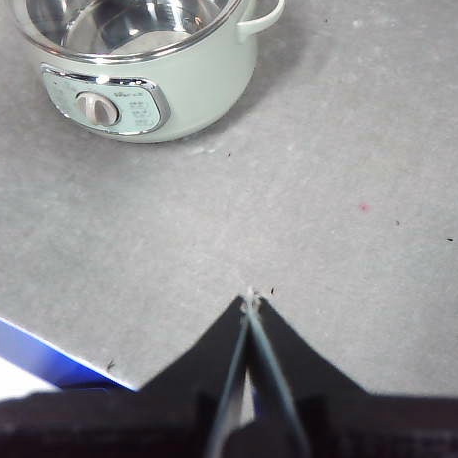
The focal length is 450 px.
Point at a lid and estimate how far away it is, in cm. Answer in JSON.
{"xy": [97, 21], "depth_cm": 51.2}
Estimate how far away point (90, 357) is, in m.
0.409
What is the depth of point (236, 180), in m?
0.485
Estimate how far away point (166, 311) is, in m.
0.426
